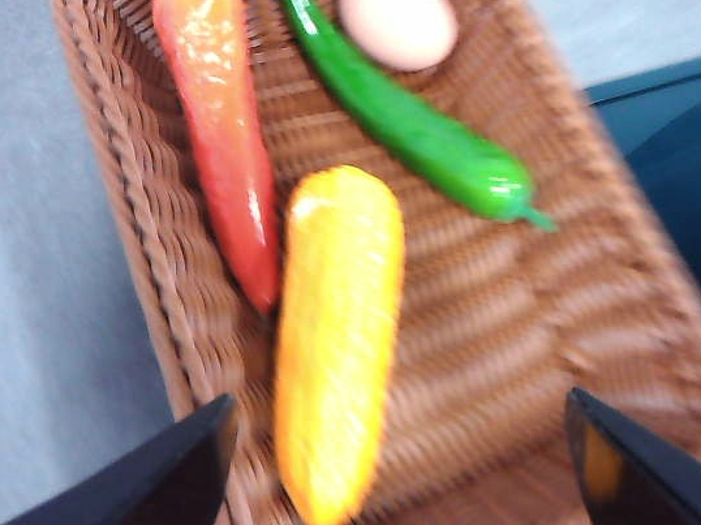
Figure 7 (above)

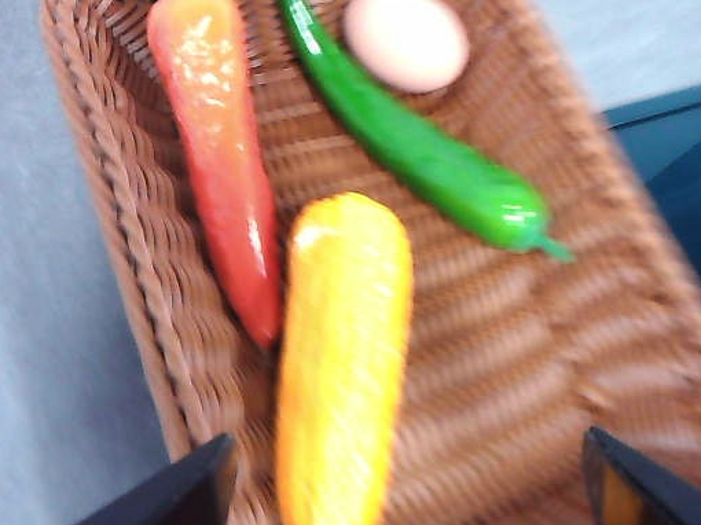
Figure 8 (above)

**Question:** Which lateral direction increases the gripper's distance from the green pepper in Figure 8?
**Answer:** Left.

